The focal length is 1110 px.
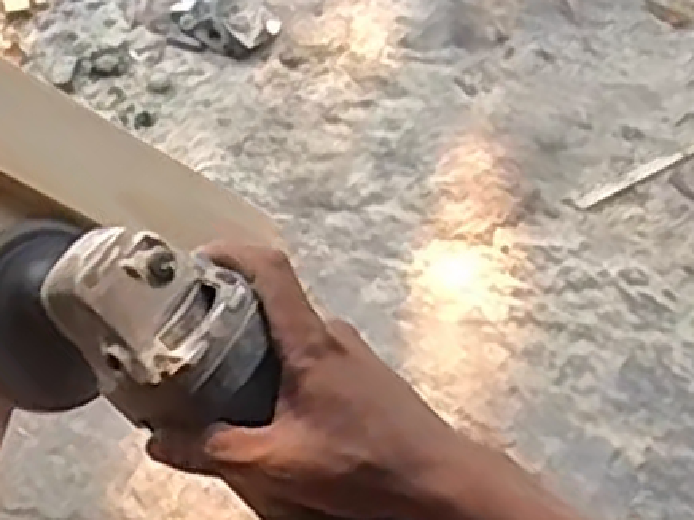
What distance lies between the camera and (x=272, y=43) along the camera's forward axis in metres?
1.85

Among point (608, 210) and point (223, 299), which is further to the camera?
point (608, 210)

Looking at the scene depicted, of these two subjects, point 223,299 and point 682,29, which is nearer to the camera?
point 223,299

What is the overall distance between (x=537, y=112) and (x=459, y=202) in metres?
0.23

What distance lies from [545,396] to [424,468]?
1.10m

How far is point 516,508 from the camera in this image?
18.65 inches

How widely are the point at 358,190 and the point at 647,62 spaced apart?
556mm

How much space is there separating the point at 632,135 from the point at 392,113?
372mm

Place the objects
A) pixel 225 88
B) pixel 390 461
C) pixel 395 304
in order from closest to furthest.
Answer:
1. pixel 390 461
2. pixel 395 304
3. pixel 225 88

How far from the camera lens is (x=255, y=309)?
1.620 ft

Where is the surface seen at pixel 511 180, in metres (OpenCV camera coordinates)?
(0.242, -0.119, 1.697)

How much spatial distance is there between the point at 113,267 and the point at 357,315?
1090 mm

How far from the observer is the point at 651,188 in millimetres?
1733

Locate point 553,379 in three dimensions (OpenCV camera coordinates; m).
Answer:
(0.274, 0.161, 1.556)

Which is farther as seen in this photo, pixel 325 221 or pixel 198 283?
pixel 325 221

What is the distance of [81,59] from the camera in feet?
6.02

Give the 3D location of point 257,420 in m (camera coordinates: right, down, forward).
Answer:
(-0.039, 0.069, 0.481)

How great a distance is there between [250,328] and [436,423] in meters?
0.09

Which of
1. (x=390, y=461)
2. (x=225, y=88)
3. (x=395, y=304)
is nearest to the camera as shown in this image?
(x=390, y=461)

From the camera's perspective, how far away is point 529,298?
5.277 ft

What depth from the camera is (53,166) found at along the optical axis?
0.55 metres

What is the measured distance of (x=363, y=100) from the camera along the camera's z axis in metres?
1.78

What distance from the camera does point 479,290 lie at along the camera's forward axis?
1.60 meters
